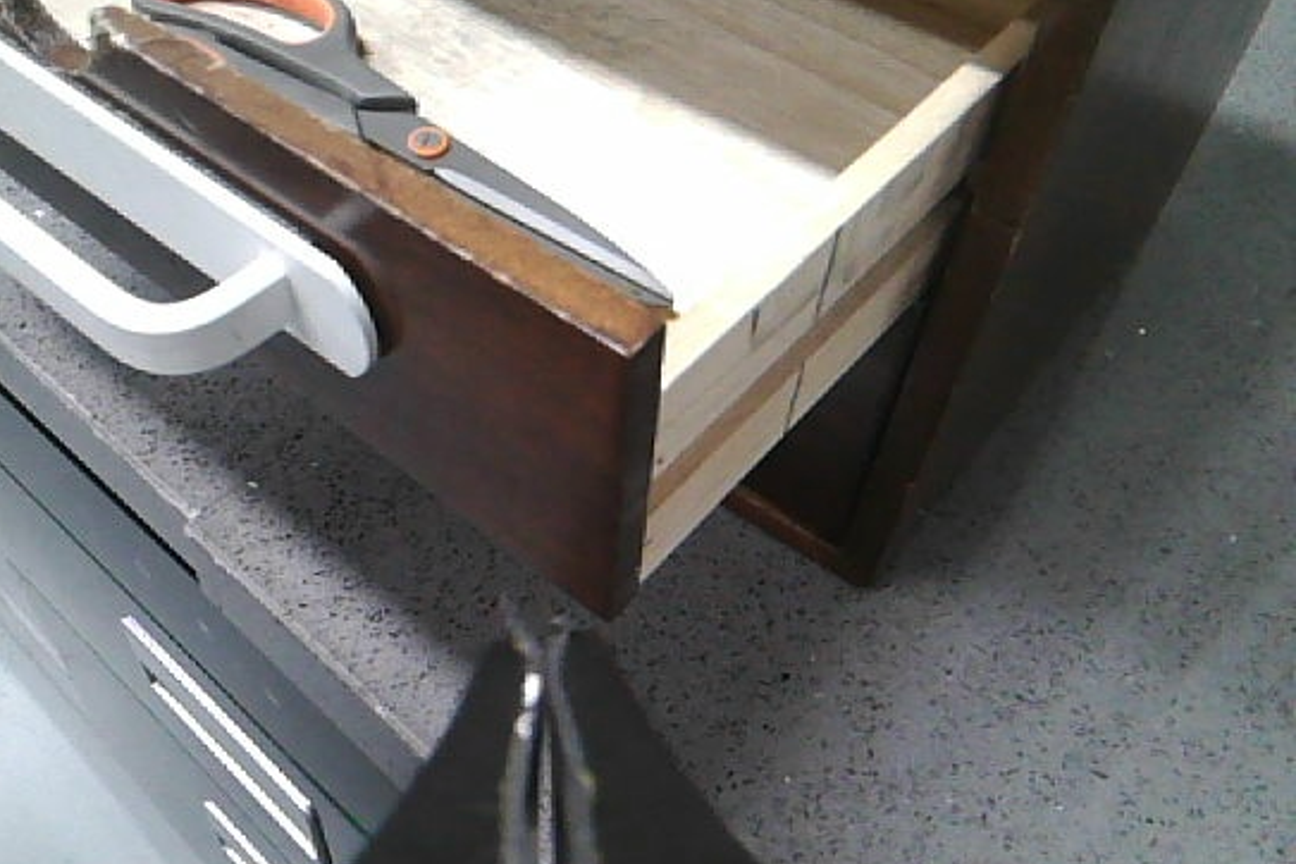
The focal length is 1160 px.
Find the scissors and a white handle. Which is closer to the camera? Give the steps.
Scissors: at (323, 72), depth ≈ 32.1 cm
White handle: at (275, 282), depth ≈ 22.3 cm
Comparison: 22.3 < 32.1
Closer: white handle
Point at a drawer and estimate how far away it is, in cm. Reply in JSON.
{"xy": [741, 79], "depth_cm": 33.4}
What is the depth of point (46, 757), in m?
1.010
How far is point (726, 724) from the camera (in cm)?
33.2
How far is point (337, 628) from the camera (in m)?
0.348
